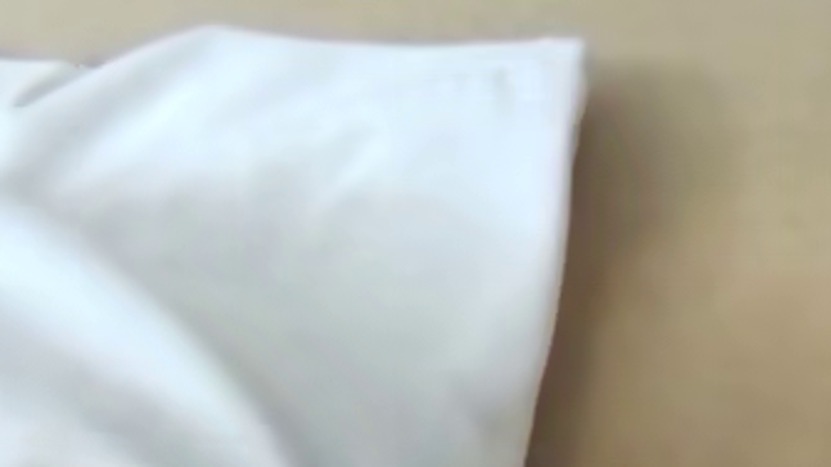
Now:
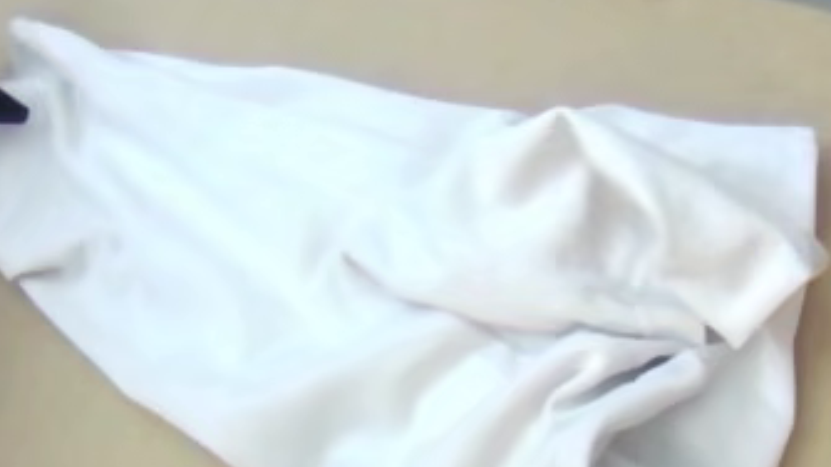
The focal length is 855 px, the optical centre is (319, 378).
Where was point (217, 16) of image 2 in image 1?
out of view
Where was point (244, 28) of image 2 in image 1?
out of view
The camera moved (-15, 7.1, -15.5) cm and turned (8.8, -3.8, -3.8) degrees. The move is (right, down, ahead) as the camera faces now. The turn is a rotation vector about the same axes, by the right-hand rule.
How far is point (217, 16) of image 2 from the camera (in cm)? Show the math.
Same point in image 1: out of view, so can't triangulate
Depth by eye ≈ 55.1 cm
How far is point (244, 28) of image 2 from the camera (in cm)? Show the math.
Same point in image 1: out of view, so can't triangulate
Depth by eye ≈ 53.3 cm
